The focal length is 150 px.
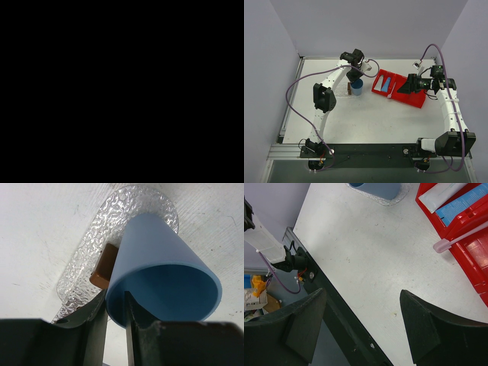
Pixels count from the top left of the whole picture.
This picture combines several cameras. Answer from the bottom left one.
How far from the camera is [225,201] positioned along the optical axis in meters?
0.18

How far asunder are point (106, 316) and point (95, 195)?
0.16m

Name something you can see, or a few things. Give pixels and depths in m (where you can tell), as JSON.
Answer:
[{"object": "small brown block", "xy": [103, 268], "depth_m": 0.183}, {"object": "long transparent bumpy plastic tray", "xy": [114, 224]}, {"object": "round blue plastic cup", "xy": [163, 270], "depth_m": 0.185}]

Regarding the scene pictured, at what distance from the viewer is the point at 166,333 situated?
32mm

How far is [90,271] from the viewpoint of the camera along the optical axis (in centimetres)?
27.4

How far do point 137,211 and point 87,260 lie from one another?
0.12m

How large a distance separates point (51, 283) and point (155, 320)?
0.928 feet

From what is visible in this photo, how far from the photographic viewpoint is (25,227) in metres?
0.24

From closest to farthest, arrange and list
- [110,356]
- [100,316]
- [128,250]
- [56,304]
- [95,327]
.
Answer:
1. [95,327]
2. [100,316]
3. [128,250]
4. [56,304]
5. [110,356]

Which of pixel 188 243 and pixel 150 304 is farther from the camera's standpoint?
pixel 188 243

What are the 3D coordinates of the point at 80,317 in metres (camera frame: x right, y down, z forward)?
(-0.022, 0.022, 0.080)

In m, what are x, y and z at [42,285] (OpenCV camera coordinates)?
(-0.167, 0.019, 0.317)

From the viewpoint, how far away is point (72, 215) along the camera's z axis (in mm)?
217

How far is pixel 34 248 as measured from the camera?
260mm

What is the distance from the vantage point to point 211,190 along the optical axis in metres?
0.18

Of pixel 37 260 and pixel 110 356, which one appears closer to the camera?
pixel 37 260

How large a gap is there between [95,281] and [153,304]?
0.236 ft

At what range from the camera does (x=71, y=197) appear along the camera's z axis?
0.20 m
